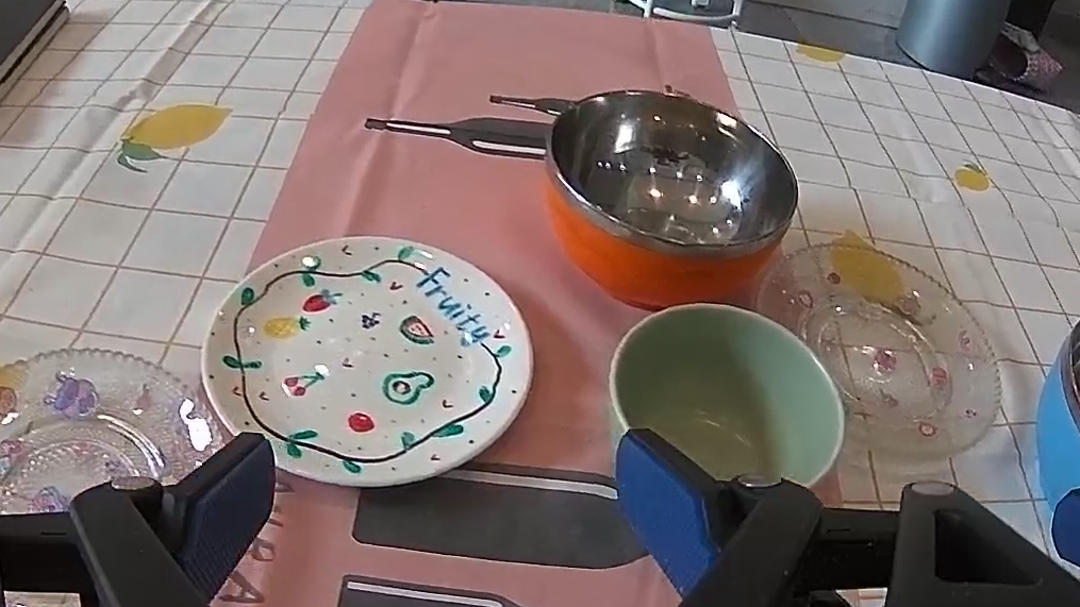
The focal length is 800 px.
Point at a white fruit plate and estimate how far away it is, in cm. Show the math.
Position in the image: (378, 360)
Edges: (203, 361), (532, 361)
Apparent size = 532 - 203 = 329 px
Real size ≈ 14.4 cm
Depth = focal length · real size / apparent size = 800 · 14.4 / 329 = 35.0 cm
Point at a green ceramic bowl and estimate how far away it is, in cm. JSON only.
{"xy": [715, 380], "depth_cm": 32.5}
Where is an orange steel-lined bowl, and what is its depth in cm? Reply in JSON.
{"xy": [667, 197], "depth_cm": 38.9}
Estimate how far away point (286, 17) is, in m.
0.61
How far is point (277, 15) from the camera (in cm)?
61.6
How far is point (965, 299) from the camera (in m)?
0.41
